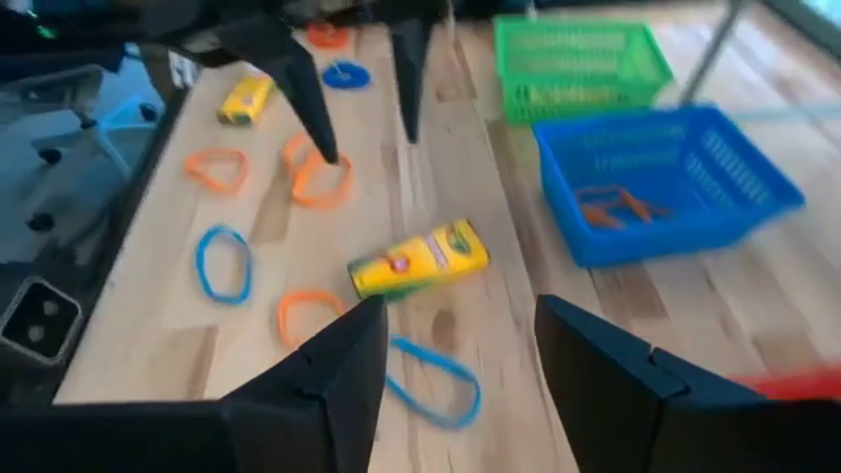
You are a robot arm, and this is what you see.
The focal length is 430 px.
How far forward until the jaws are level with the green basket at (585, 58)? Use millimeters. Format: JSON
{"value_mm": 400}
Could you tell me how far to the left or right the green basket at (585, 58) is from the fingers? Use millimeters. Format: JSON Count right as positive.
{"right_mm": 158}
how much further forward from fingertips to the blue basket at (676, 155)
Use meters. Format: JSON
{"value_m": 0.270}
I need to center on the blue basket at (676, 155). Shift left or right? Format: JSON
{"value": "right"}
